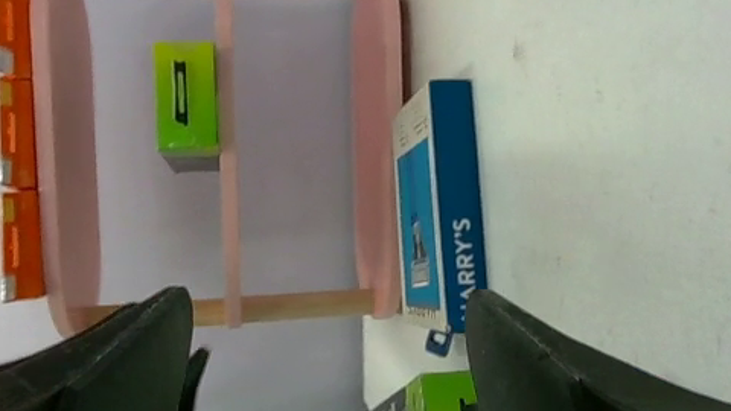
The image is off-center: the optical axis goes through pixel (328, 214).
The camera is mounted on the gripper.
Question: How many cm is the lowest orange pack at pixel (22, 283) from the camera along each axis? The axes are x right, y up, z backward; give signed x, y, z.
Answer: [-27.3, -6.2, -53.1]

